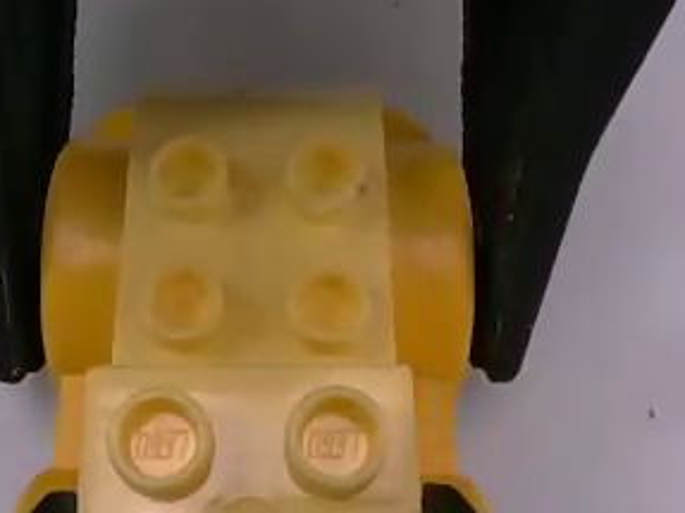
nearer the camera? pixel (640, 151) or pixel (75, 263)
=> Pixel (75, 263).
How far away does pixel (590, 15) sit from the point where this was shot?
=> 9.9 centimeters.
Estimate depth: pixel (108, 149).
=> 11.6 centimeters.
